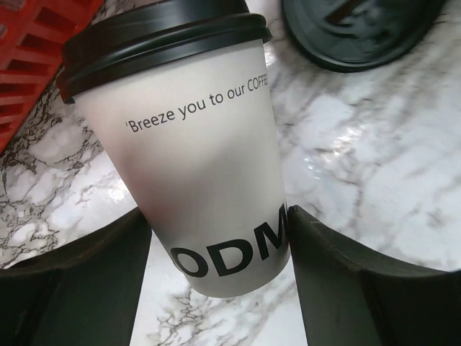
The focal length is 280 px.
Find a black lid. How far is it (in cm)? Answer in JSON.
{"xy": [344, 35], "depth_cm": 17.3}
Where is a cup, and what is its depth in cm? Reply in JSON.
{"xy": [166, 78], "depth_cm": 8.2}
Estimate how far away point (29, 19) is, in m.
0.127
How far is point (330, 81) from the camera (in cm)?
19.5
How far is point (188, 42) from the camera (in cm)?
7.9
